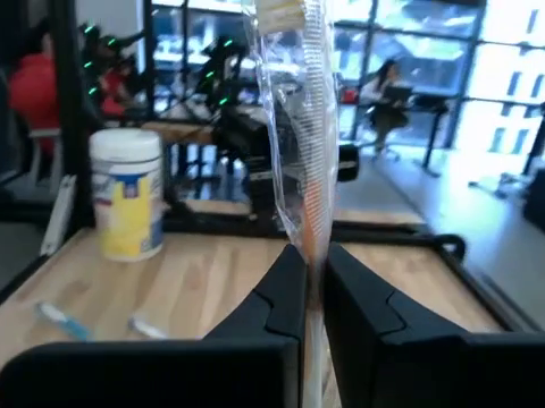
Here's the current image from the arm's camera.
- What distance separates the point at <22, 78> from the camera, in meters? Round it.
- Its depth is about 1.90 meters.
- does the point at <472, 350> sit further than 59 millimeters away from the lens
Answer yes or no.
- no
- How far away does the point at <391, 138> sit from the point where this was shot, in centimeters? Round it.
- The point at <391, 138> sits about 462 centimeters away.
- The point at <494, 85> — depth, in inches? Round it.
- That's 178 inches.
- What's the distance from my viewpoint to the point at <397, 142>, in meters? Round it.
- Close to 4.63 meters.
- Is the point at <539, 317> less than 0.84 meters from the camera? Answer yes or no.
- no
